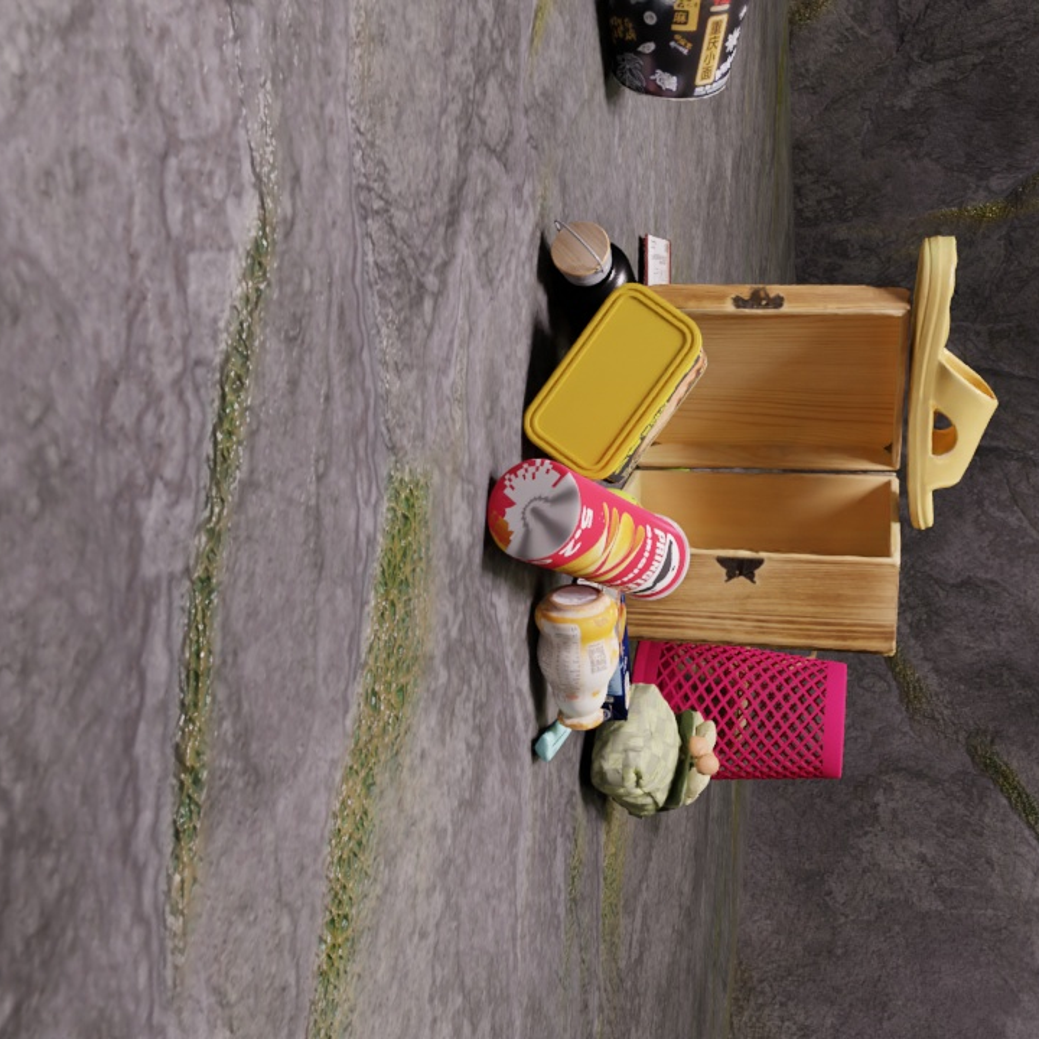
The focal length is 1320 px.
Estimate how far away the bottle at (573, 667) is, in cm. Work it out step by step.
Edges: (588, 584), (569, 728)
Real size parallel to the image plane ≈ 11.1 cm
Size in pixels = sqrt((588 - 569)^2 + (728 - 584)^2) = 145 px
Distance from the camera = focal length * real size / size in pixels = 1320 * 11.1 / 145 = 101.0 cm
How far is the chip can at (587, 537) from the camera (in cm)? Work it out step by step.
Edges: (488, 495), (689, 561)
Real size parallel to the image plane ≈ 15.2 cm
Size in pixels = sqrt((689 - 488)^2 + (561 - 495)^2) = 212 px
Distance from the camera = focal length * real size / size in pixels = 1320 * 15.2 / 212 = 94.6 cm
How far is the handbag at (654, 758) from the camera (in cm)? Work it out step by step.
Edges: (700, 712), (625, 811)
Real size parallel to the image plane ≈ 11.8 cm
Size in pixels = sqrt((700 - 625)^2 + (811 - 712)^2) = 124 px
Distance from the camera = focal length * real size / size in pixels = 1320 * 11.8 / 124 = 125.6 cm
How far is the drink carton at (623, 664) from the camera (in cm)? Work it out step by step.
Edges: (591, 582), (622, 719)
Real size parallel to the image plane ≈ 12.2 cm
Size in pixels = sqrt((622 - 591)^2 + (719 - 582)^2) = 140 px
Distance from the camera = focal length * real size / size in pixels = 1320 * 12.2 / 140 = 115.0 cm
